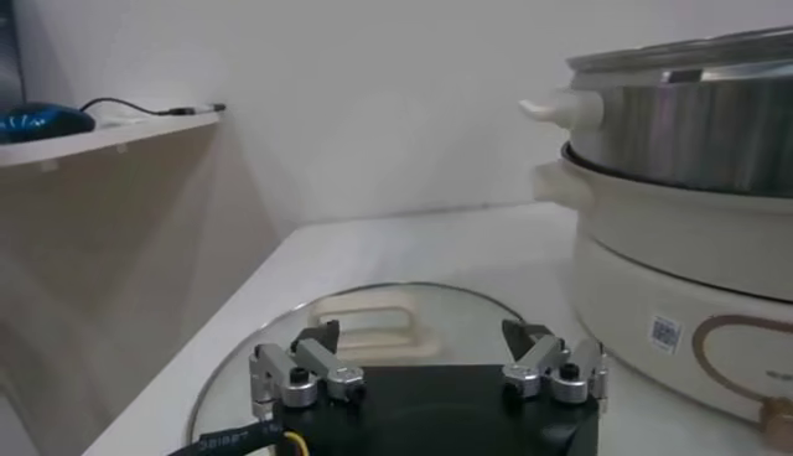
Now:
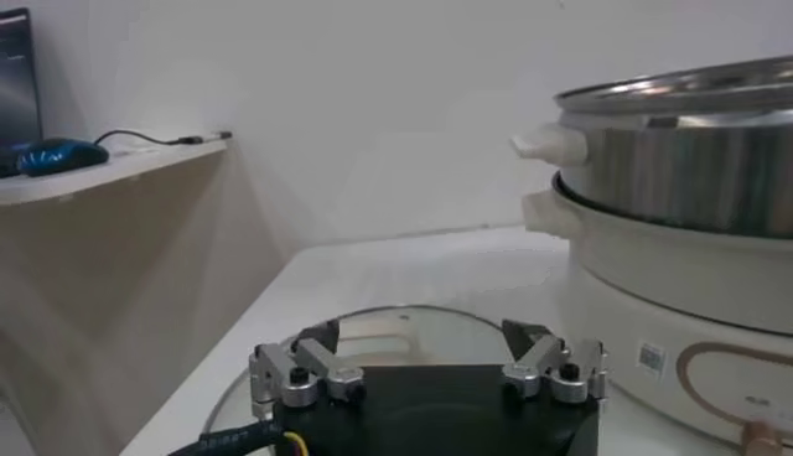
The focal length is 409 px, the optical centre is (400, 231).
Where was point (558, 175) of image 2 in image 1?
[568, 145]
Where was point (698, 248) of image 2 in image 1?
[721, 213]
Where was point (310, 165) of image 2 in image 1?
[306, 140]
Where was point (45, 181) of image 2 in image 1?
[25, 145]
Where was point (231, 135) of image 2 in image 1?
[224, 108]
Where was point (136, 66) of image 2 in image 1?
[125, 33]
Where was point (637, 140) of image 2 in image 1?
[657, 96]
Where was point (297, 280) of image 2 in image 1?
[293, 257]
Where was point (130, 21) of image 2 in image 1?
out of view
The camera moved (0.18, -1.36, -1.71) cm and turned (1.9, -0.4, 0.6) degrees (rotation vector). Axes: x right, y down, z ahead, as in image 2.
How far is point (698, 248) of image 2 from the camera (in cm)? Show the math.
In image 1: (721, 213)
Lens distortion: small
With the camera's turn undone = (721, 213) rotated by (-1.9, 0.4, -0.6) degrees = (725, 223)
Disparity in x = 725 - 698 = 27 px
Pixels from centre = 725 - 400 = 325 px
Depth = (focal length * move right - pixels from centre * move ahead) / disparity = (409 * 0.18 - 325 * (-1.71)) / 27 = (73.62 - (-555.75)) / 27 = 629.37 / 27 = 23.3 cm
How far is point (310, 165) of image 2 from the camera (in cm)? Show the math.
In image 1: (306, 140)
Lens distortion: small
With the camera's turn undone = (306, 140) rotated by (-1.9, 0.4, -0.6) degrees = (309, 155)
Disparity in y = 155 - 165 = -10 px
Pixels from centre = 155 - 231 = -76 px
Depth = (focal length * move down - pixels from centre * move ahead) / disparity = (409 * (-1.36) - (-76) * (-1.71)) / (-10) = (-556.24 - 129.96) / (-10) = -686.2 / (-10) = 68.6 cm
